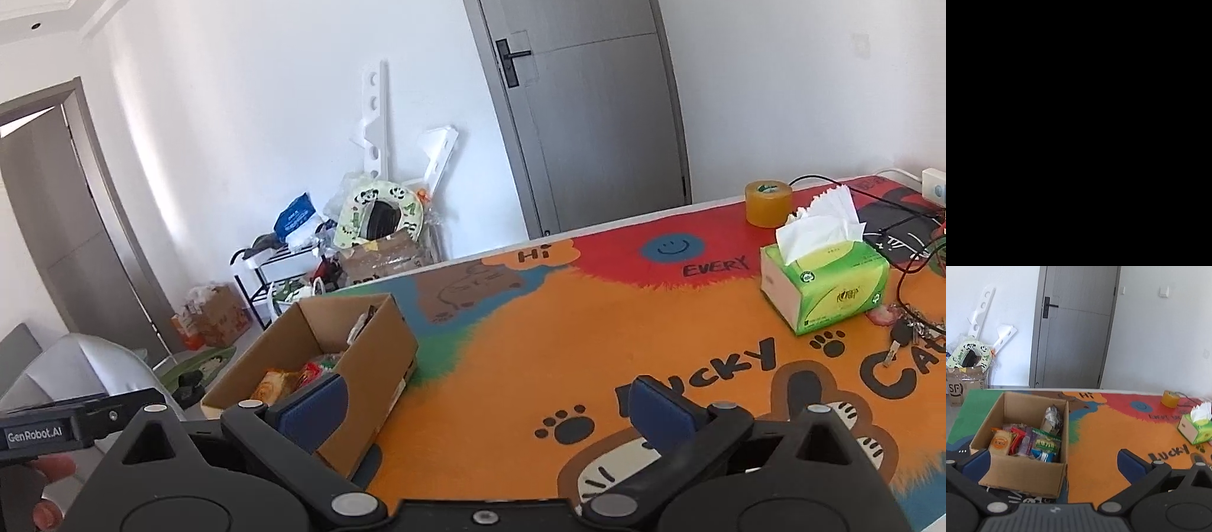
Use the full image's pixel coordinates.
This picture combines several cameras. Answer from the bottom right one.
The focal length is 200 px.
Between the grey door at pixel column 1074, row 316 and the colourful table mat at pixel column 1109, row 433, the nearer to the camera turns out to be the colourful table mat.
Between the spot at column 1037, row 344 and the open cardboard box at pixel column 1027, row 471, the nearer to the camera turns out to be the open cardboard box at pixel column 1027, row 471.
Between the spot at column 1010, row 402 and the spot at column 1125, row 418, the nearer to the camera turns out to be the spot at column 1010, row 402.
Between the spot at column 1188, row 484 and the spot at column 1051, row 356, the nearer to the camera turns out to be the spot at column 1188, row 484.
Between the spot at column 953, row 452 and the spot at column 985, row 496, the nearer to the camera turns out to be the spot at column 985, row 496.
